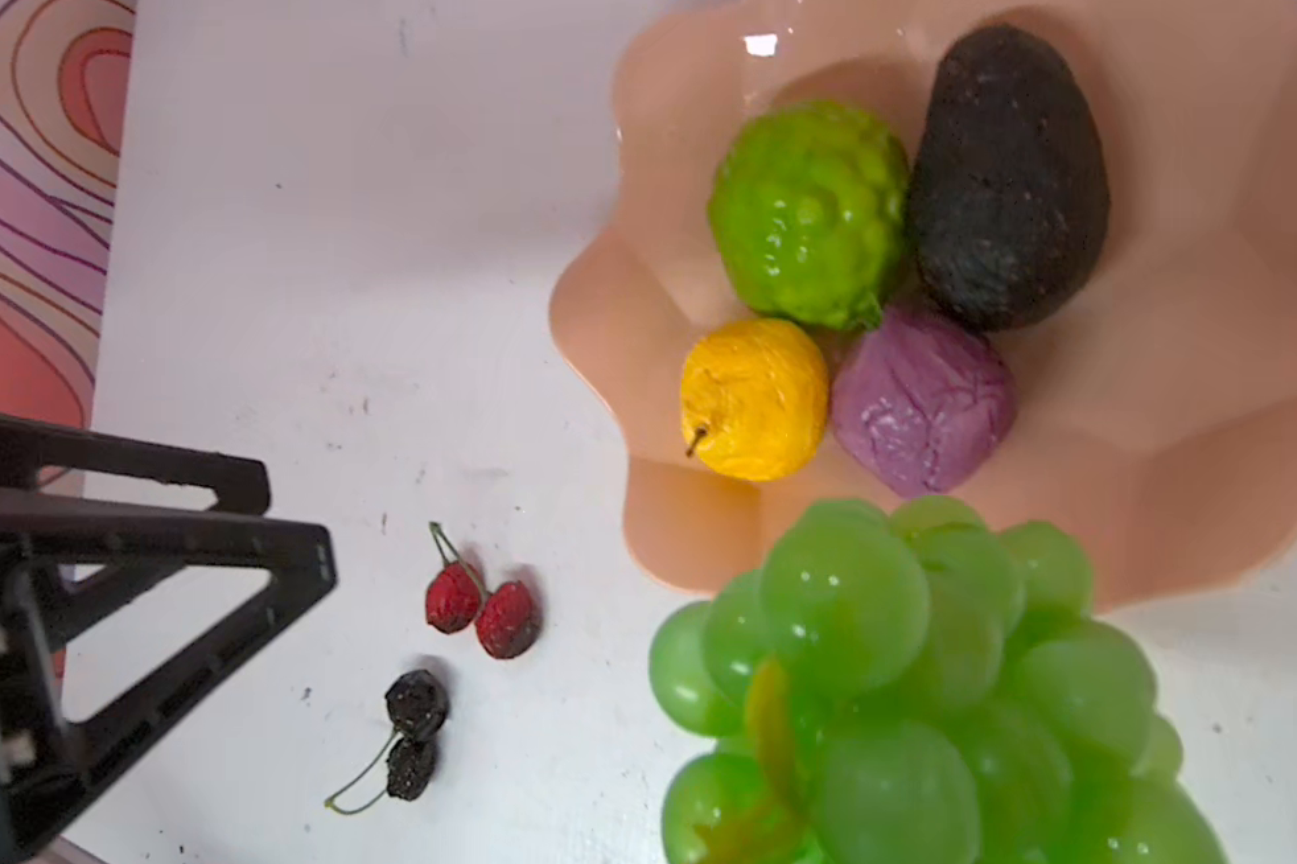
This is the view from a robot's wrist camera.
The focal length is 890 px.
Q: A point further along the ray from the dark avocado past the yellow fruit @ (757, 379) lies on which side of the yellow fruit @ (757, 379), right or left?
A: left
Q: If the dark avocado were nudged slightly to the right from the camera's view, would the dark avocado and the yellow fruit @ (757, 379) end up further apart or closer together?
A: further apart
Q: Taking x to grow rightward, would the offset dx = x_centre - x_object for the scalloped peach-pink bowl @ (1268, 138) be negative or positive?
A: negative
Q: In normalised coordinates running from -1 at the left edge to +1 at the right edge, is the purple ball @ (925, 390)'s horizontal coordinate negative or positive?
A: positive
